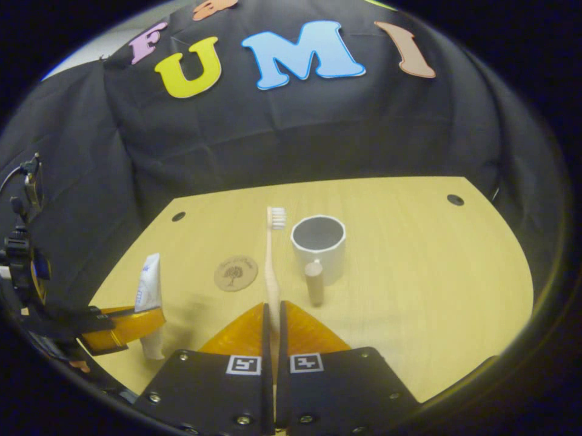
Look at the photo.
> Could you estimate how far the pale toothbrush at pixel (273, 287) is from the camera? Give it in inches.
5.8
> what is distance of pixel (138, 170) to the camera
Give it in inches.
32.6
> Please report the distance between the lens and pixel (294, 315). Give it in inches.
4.7
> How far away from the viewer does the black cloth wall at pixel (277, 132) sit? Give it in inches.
24.3
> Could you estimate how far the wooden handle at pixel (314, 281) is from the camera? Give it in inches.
8.4
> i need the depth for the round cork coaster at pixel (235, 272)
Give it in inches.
13.5
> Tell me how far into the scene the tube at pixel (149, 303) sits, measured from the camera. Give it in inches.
5.9
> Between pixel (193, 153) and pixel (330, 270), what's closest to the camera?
pixel (330, 270)
